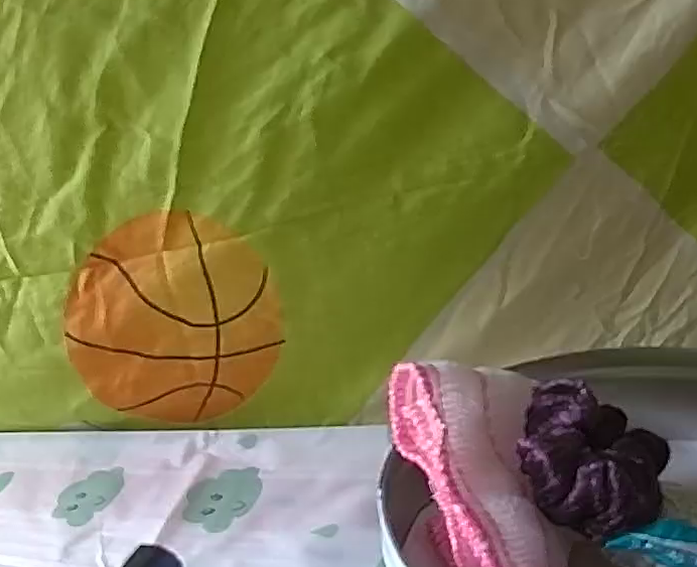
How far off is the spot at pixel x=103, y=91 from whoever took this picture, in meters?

I'd estimate 0.328 meters.

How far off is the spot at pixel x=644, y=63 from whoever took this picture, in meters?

I'd estimate 0.303 meters.

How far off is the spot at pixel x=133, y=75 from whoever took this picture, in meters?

I'd estimate 0.324 meters.

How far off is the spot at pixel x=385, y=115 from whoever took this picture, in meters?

I'd estimate 0.322 meters.

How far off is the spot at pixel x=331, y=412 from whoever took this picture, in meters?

I'd estimate 0.401 meters.

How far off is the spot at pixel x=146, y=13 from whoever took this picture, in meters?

I'd estimate 0.316 meters.

